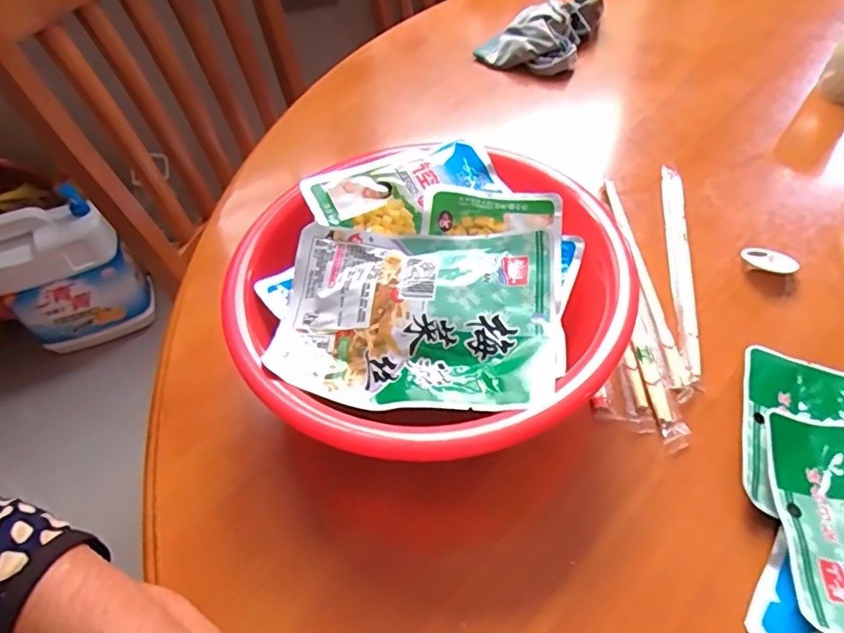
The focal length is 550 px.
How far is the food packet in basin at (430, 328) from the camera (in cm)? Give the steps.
Endpoints: (262, 355), (556, 364)
True size ~ 16.2 cm
Size in the image = sqrt((556 - 262)**2 + (364 - 355)**2) = 294 px
Distance from the camera = focal length * true size / size in the image = 550 * 16.2 / 294 = 30.3 cm
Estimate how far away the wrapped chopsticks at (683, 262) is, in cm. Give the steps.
Endpoints: (669, 168), (693, 383)
True size ~ 15.6 cm
Size in the image = sqrt((693 - 669)**2 + (383 - 168)**2) = 216 px
Distance from the camera = focal length * true size / size in the image = 550 * 15.6 / 216 = 39.7 cm
